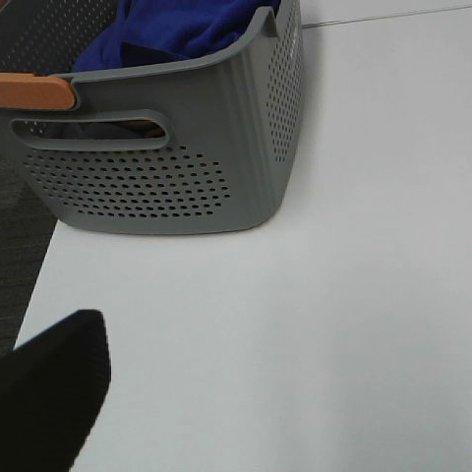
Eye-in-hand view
Input: To narrow the gripper's gap from the orange-brown handle, is a move to the left or to the right needed?
Output: Left.
Input: in this photo, which way does the orange-brown handle have to slide to end up at the grey perforated basket at <173, 167>: right or left?
Output: Right.
Input: Which direction on screen, down or up, brings the grey perforated basket at <173, 167> to the orange-brown handle?
Output: Up.
